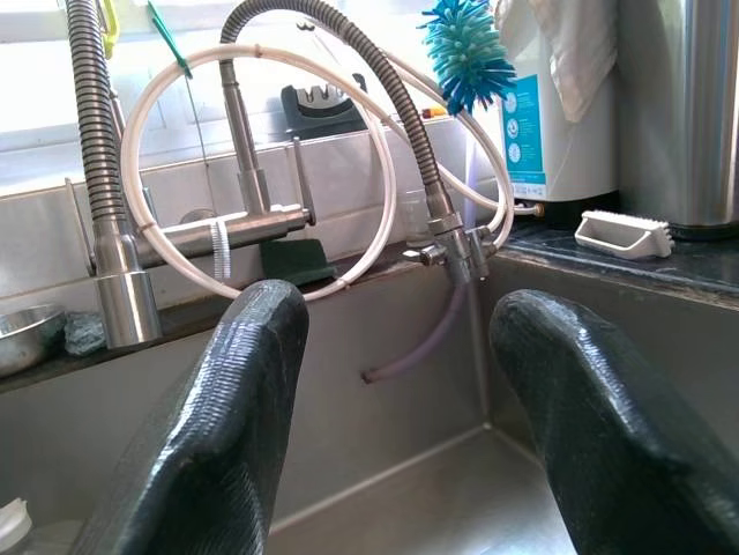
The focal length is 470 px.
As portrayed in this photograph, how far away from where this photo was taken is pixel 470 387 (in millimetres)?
519

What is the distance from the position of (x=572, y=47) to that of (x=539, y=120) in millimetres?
66

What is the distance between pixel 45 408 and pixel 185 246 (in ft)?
0.515

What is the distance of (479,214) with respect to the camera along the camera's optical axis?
466 mm

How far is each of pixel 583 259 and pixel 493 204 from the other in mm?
108

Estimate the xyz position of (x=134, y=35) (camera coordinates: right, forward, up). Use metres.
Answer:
(-0.196, 0.389, 0.195)

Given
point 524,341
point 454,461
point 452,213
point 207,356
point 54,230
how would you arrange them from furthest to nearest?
1. point 454,461
2. point 54,230
3. point 452,213
4. point 524,341
5. point 207,356

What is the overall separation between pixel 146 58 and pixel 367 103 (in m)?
0.187

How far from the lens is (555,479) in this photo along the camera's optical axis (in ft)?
0.260

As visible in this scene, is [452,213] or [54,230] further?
[54,230]

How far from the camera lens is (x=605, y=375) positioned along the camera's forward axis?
0.213 feet

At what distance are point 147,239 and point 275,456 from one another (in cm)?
33.3

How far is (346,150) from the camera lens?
480mm

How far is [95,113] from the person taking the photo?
0.717ft

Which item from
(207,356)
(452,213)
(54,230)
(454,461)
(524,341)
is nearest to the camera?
(207,356)

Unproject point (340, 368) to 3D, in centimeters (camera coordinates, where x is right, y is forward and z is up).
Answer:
(-2.9, 44.7, -9.5)

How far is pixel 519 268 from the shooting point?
16.47 inches

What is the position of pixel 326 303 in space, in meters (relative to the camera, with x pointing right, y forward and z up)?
(-0.040, 0.430, -0.031)

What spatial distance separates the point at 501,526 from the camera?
1.360 ft

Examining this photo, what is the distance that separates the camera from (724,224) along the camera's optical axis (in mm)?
348

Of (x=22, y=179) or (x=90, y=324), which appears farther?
(x=22, y=179)

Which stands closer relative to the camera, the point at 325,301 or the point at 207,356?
the point at 207,356

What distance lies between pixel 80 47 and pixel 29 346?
230 mm
